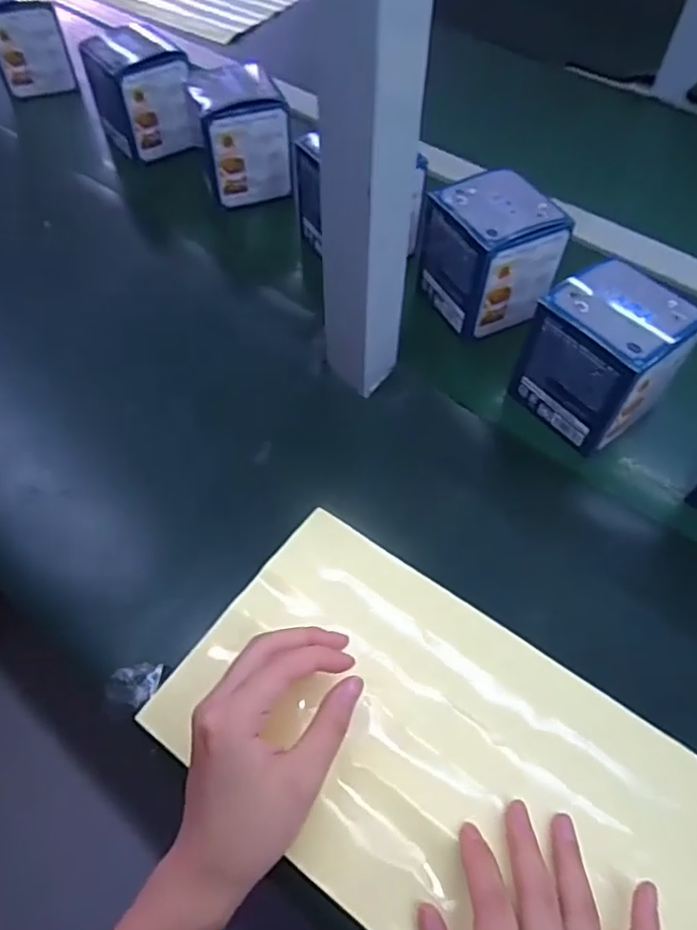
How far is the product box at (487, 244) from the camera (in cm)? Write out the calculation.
Endpoints: (490, 170), (489, 336)
True span ≈ 13.3 cm
Apparent span = sqrt((490 - 489)^2 + (336 - 170)^2) = 166 px
Focal length ≈ 610 px
Distance from the camera = focal length * true span / apparent span = 610 * 13.3 / 166 = 48.9 cm
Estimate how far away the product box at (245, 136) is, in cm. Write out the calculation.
Endpoints: (226, 64), (261, 203)
True span ≈ 13.9 cm
Apparent span = sqrt((261 - 226)^2 + (203 - 64)^2) = 143 px
Distance from the camera = focal length * true span / apparent span = 610 * 13.9 / 143 = 59.3 cm
